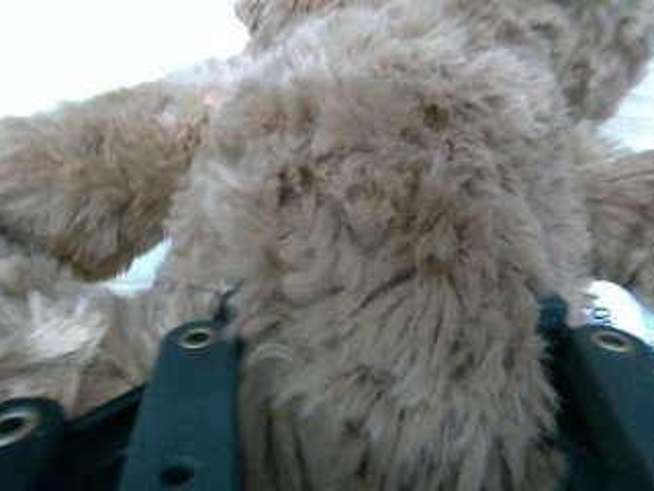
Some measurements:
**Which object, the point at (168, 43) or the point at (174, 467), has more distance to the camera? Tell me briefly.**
The point at (168, 43).

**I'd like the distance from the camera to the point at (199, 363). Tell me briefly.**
Depth: 0.072 metres.

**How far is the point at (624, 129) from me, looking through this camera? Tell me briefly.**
The camera is 0.187 metres from the point at (624, 129).

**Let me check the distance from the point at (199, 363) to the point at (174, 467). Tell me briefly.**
I'd say 0.021 metres.

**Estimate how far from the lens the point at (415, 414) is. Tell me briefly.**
It's 0.071 metres away.

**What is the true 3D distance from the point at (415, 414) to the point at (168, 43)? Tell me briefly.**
Roughly 0.252 metres in a straight line.

